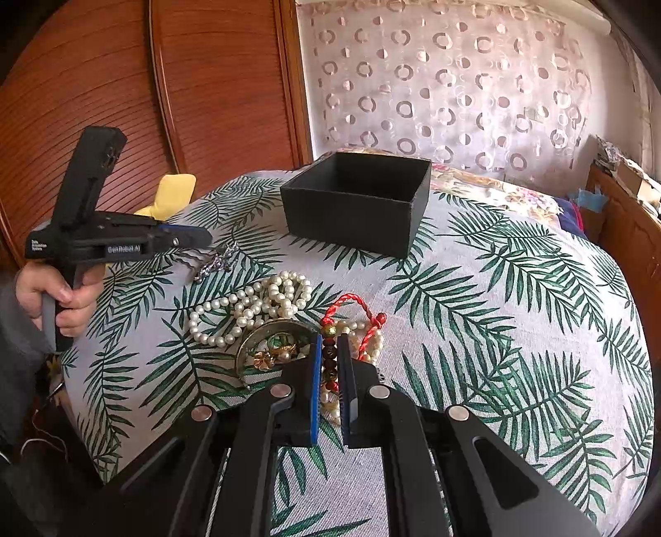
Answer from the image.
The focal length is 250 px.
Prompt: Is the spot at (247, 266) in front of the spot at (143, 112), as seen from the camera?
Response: Yes

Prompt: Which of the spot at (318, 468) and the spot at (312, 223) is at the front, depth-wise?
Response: The spot at (318, 468)

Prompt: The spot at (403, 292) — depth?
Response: 19.3cm

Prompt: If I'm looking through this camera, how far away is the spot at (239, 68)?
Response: 77.7cm

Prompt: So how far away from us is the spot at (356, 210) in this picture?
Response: 21.0cm

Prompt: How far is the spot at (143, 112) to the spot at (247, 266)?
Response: 85.7cm

